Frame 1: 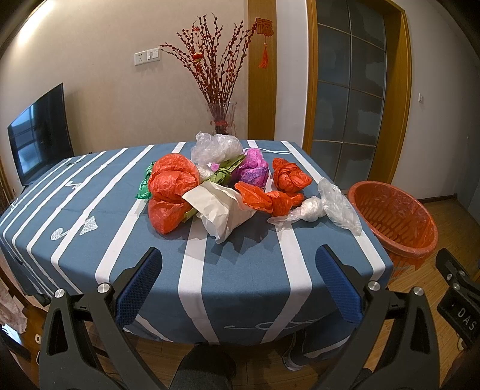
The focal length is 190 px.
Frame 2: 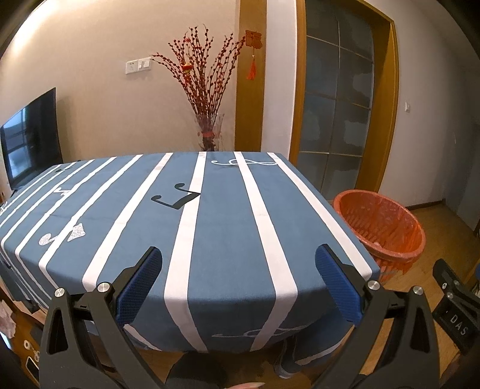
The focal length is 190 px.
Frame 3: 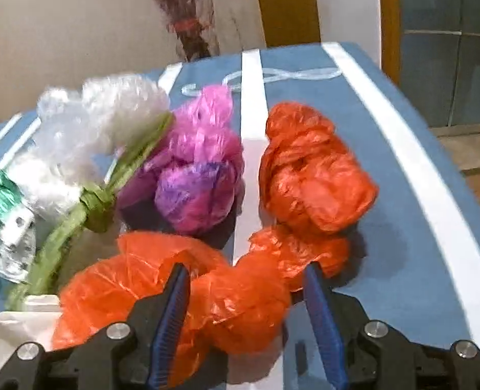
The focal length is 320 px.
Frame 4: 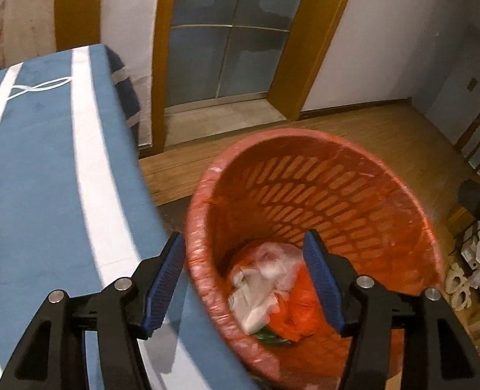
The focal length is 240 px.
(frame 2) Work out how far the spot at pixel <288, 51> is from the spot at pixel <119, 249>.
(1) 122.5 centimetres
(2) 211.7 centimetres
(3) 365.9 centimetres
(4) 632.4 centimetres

(1) 122.5 centimetres

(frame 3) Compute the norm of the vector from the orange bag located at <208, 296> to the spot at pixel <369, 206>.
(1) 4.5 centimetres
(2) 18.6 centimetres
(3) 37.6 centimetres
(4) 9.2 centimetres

(4) 9.2 centimetres

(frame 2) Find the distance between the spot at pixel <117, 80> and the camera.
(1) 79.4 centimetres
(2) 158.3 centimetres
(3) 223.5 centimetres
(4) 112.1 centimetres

(1) 79.4 centimetres

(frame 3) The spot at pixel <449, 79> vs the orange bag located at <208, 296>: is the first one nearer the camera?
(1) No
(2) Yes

(1) No

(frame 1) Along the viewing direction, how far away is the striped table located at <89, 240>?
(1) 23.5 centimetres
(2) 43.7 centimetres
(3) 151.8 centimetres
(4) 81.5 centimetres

(1) 23.5 centimetres

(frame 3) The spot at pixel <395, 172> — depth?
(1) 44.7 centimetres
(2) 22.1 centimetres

(2) 22.1 centimetres

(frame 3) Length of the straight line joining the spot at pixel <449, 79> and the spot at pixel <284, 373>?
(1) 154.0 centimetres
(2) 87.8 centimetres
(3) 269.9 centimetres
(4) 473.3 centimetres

(1) 154.0 centimetres

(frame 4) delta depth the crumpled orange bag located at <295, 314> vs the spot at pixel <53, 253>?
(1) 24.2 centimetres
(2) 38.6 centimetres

(1) 24.2 centimetres

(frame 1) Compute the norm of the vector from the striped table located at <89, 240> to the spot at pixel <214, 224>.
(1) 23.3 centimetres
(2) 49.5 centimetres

(1) 23.3 centimetres

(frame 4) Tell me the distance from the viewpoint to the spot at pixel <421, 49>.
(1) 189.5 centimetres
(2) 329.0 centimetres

(1) 189.5 centimetres

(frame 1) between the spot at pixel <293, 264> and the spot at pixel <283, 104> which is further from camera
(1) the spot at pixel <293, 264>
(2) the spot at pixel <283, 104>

(2) the spot at pixel <283, 104>

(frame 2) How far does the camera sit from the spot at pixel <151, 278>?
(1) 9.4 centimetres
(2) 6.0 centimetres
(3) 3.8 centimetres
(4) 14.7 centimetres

(1) 9.4 centimetres

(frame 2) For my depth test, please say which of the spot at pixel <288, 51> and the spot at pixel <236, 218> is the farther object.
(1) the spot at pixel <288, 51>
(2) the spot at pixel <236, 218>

(1) the spot at pixel <288, 51>

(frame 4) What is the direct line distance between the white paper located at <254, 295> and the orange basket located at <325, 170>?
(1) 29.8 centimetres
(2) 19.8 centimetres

(2) 19.8 centimetres

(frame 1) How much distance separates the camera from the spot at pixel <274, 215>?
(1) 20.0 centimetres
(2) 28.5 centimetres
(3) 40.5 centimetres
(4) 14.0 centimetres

(2) 28.5 centimetres

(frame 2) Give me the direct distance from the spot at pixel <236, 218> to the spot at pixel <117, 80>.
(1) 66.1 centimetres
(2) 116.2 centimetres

(2) 116.2 centimetres

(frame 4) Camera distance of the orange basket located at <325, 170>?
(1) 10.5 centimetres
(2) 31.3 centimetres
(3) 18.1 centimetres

(2) 31.3 centimetres

